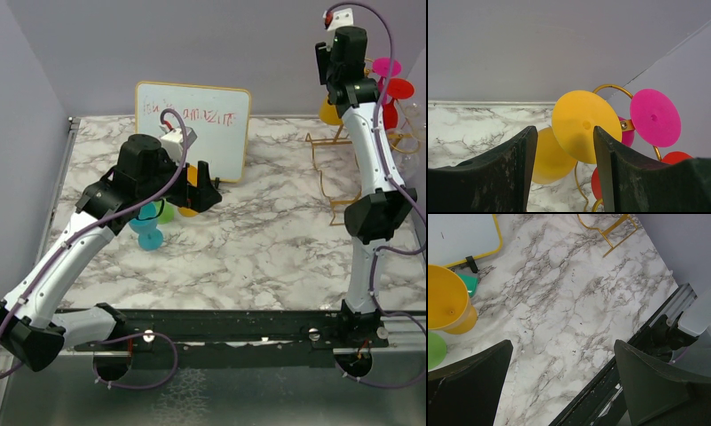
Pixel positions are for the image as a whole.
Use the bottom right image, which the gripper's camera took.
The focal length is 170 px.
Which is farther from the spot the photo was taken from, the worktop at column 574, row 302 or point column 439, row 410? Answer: The worktop at column 574, row 302.
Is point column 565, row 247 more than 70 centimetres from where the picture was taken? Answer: No.
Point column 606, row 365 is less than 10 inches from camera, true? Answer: No.
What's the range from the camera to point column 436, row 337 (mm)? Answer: 342 millimetres.
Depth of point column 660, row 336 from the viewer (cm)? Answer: 53.4 centimetres.
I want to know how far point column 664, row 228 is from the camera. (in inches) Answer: 25.3 inches.
